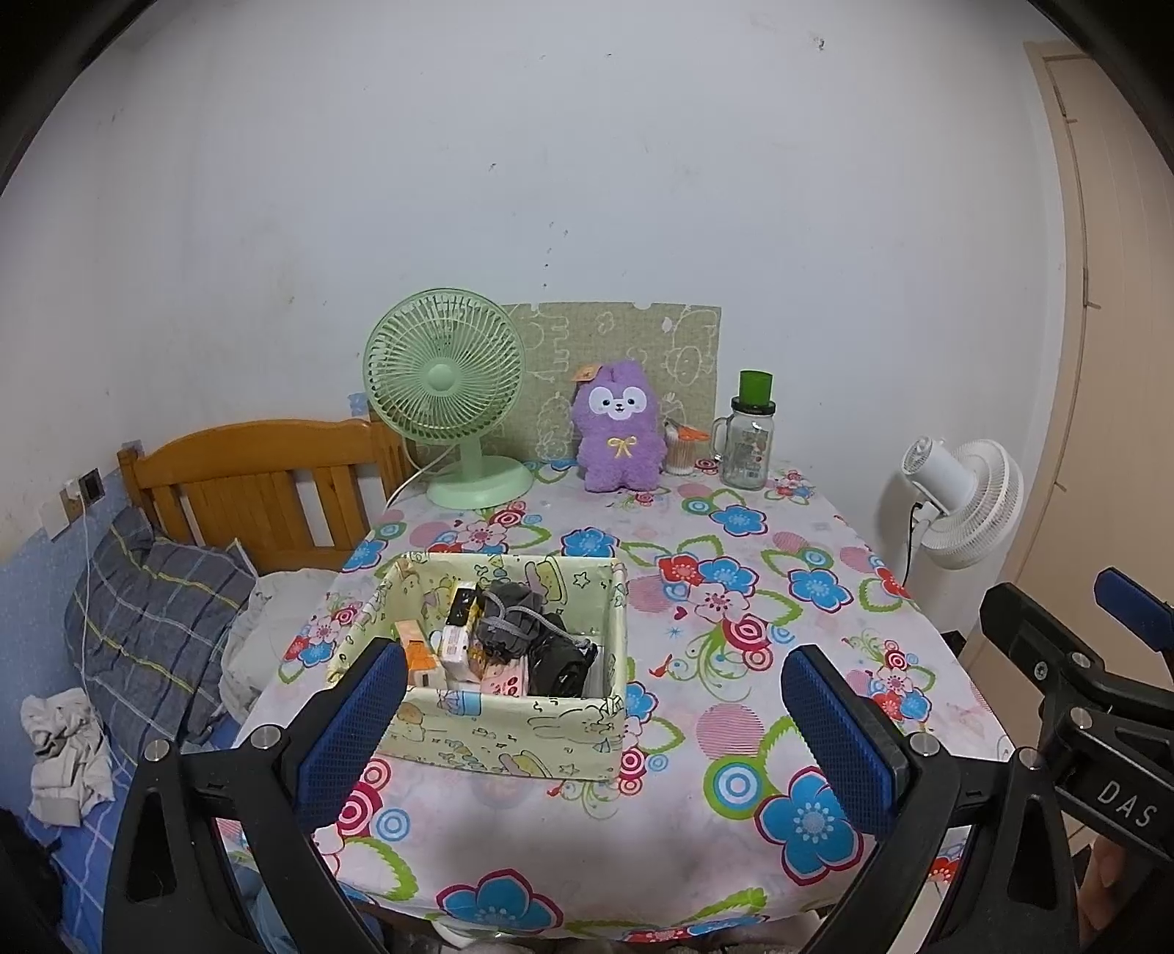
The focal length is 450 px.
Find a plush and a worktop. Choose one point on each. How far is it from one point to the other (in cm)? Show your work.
Plush: at (615, 425), depth ≈ 68.2 cm
Worktop: at (734, 514), depth ≈ 63.4 cm
Offset in the image plane ≈ 21.6 cm
Depth offset = 68.2 - 63.4 = 4.8 cm
Total distance = √(offset in the image plane² + depth offset²) = √(21.6² + 4.8²) = 22.1 cm
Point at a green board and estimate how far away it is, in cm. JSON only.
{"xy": [683, 345], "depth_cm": 73.9}
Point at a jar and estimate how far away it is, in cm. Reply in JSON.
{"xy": [750, 433], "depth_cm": 66.6}
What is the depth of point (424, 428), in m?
0.57
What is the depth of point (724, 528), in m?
0.60
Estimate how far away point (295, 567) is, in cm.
88.1
